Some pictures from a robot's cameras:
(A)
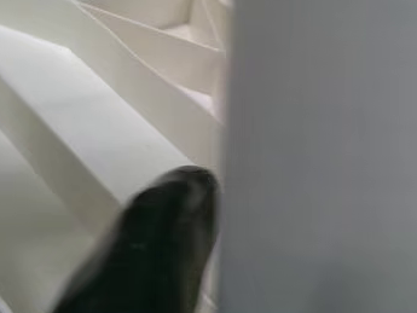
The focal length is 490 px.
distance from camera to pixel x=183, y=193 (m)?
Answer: Roughly 0.079 m
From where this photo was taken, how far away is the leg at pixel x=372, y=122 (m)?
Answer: Roughly 0.050 m
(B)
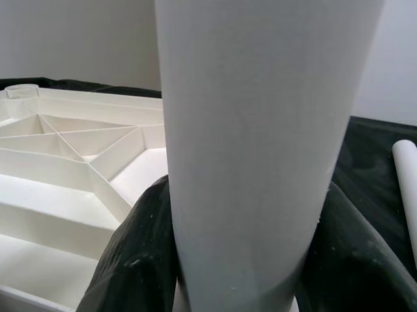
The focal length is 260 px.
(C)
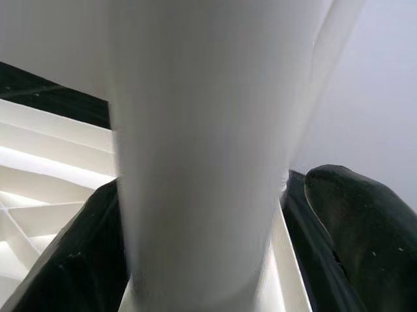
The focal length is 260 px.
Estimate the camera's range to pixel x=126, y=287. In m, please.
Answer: Roughly 0.068 m
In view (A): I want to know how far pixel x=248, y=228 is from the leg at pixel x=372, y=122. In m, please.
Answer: Roughly 0.021 m
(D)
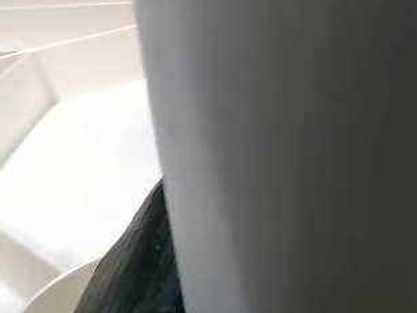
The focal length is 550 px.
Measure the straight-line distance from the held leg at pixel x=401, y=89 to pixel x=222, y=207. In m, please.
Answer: Roughly 0.024 m
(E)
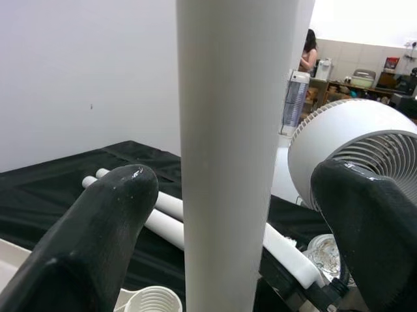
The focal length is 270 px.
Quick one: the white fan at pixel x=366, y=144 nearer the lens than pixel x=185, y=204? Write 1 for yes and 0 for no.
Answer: 0
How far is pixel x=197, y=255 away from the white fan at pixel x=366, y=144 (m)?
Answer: Roughly 0.484 m
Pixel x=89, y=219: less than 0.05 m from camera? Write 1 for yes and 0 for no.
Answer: 0
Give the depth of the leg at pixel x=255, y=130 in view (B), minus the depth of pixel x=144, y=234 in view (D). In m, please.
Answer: -0.022 m
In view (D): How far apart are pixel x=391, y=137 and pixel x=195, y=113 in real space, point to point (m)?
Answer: Roughly 0.022 m
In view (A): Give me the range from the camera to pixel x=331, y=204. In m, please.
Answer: Roughly 0.055 m
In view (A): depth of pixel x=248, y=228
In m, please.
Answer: Roughly 0.063 m
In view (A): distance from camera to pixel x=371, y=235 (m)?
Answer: Roughly 0.054 m
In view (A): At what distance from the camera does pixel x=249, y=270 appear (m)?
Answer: Roughly 0.065 m
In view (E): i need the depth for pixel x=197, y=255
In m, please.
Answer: Roughly 0.099 m
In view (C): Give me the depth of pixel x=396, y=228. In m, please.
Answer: Roughly 0.059 m
